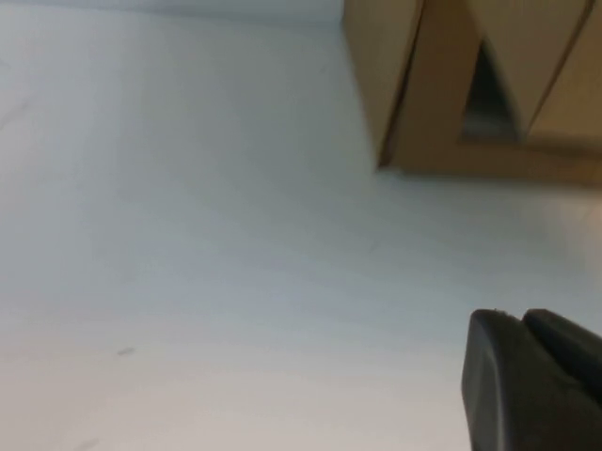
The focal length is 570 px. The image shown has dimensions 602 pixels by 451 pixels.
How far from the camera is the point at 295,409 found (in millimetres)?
230

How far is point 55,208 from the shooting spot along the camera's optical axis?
29.5cm

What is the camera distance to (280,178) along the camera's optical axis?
33.8cm

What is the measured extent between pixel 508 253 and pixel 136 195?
0.679 feet

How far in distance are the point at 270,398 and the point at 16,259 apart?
0.448ft

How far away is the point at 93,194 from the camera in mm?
307

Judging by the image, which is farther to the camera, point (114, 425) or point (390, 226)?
point (390, 226)

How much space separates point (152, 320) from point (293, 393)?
0.07 metres

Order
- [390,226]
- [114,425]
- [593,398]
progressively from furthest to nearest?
[390,226] → [114,425] → [593,398]

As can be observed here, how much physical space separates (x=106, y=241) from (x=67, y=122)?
0.10 m

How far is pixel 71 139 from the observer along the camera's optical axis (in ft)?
1.10

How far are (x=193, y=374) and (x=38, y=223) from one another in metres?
0.12

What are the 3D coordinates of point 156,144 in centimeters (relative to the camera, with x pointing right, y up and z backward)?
(-8.3, 5.4, -34.4)

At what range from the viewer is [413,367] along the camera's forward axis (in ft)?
0.83

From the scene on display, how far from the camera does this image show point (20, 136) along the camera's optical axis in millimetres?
332

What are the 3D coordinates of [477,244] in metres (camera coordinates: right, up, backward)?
(0.102, -0.007, -0.320)

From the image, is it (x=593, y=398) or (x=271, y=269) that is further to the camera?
(x=271, y=269)

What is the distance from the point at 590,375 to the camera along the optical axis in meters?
0.09

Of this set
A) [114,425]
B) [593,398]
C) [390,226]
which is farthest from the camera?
[390,226]

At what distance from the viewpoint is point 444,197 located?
13.56 inches

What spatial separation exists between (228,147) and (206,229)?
0.07 meters

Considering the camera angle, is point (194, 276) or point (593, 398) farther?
point (194, 276)

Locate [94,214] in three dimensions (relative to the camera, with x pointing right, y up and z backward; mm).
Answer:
(-104, 10, -296)
